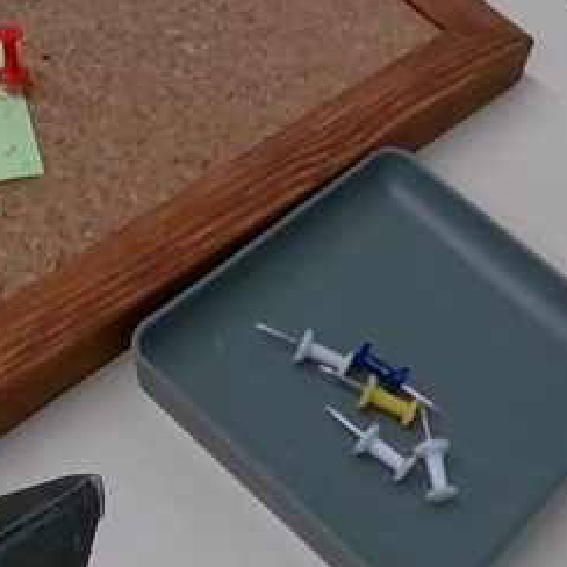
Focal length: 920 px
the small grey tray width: 9 cm
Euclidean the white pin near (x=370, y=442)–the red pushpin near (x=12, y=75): 13 cm
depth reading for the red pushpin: 22 cm
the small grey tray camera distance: 23 cm
